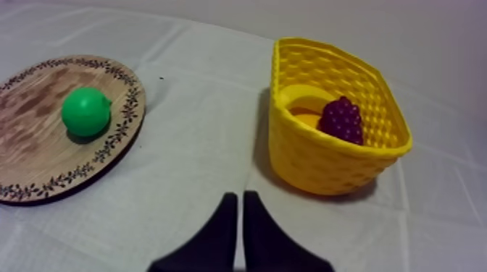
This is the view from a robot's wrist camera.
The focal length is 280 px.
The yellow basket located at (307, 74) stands 4.2 inches high.
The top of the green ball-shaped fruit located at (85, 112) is 2.3 inches above the table.
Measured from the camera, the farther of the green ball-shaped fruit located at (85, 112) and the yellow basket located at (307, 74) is the yellow basket.
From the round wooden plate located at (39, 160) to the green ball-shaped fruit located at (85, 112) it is 3.5 inches.
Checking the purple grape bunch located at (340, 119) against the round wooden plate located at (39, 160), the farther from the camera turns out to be the purple grape bunch.
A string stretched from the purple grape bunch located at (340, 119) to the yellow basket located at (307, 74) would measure 3.9 inches.
